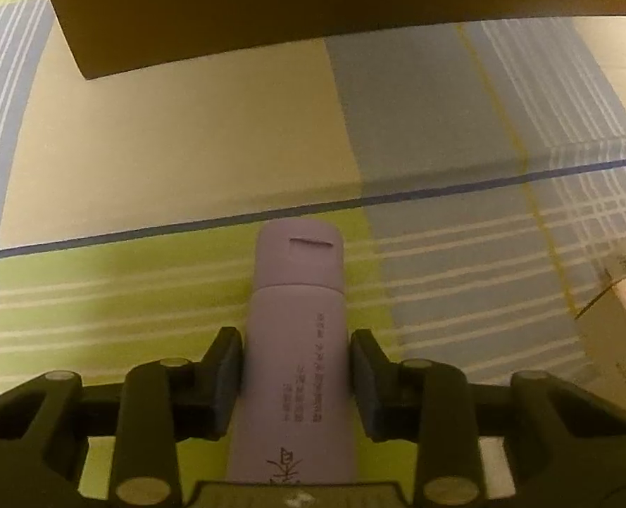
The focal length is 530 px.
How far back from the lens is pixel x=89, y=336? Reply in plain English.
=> Pixel x=89, y=336 has a depth from the camera of 17.3 centimetres.
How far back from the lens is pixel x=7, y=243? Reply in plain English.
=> Pixel x=7, y=243 has a depth from the camera of 18.7 centimetres.
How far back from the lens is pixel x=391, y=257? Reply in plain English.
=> Pixel x=391, y=257 has a depth from the camera of 19.1 centimetres.
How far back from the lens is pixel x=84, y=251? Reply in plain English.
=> Pixel x=84, y=251 has a depth from the camera of 18.8 centimetres.
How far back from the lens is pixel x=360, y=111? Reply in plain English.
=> Pixel x=360, y=111 has a depth from the camera of 22.0 centimetres.
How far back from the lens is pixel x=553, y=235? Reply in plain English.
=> Pixel x=553, y=235 has a depth from the camera of 19.7 centimetres.
